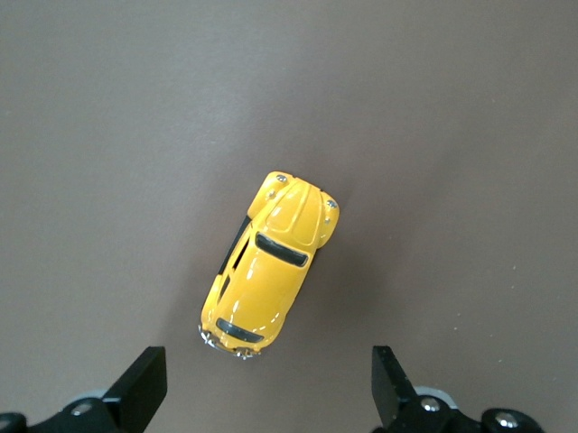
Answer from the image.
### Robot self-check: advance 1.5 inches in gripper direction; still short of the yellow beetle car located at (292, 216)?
no

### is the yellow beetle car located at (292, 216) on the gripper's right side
yes

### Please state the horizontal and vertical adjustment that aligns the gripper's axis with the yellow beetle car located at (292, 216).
0.4 inches right, then 2.4 inches up

